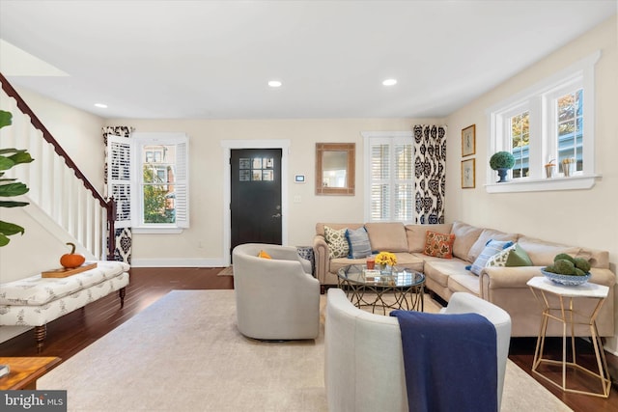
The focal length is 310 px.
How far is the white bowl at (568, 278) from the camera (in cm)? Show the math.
Edges: (541, 273), (590, 278)
Physical size ≈ 32.1 cm
Size in pixels = √((590 − 541)² + (278 − 273)²) = 49 px
Depth = focal length × physical size / size in pixels = 310 × 32.1 / 49 = 203.1 cm
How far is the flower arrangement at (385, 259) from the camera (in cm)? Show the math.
Edges: (374, 257), (397, 259)
Physical size ≈ 22.1 cm
Size in pixels = √((397 − 374)² + (259 − 257)²) = 23 px
Depth = focal length × physical size / size in pixels = 310 × 22.1 / 23 = 297.9 cm
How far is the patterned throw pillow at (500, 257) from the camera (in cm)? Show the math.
Edges: (484, 267), (515, 249)
Physical size ≈ 31.9 cm
Size in pixels = √((515 − 484)² + (267 − 249)²) = 36 px
Depth = focal length × physical size / size in pixels = 310 × 31.9 / 36 = 274.7 cm
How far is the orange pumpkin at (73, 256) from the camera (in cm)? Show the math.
Edges: (71, 242), (71, 269)
Physical size ≈ 26.7 cm
Size in pixels = 269 − 242 = 27 px
Depth = focal length × physical size / size in pixels = 310 × 26.7 / 27 = 306.6 cm
